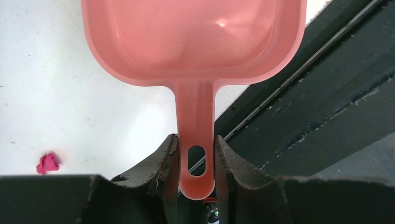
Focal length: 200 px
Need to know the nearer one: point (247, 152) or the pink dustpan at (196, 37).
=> The pink dustpan at (196, 37) is closer to the camera.
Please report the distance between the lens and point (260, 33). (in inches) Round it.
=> It's roughly 6 inches from the lens.
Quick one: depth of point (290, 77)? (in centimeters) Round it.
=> It's 22 centimeters away.
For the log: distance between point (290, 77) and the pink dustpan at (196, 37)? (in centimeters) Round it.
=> I get 13 centimeters.
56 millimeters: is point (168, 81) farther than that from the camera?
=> yep
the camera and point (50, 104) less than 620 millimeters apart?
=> yep
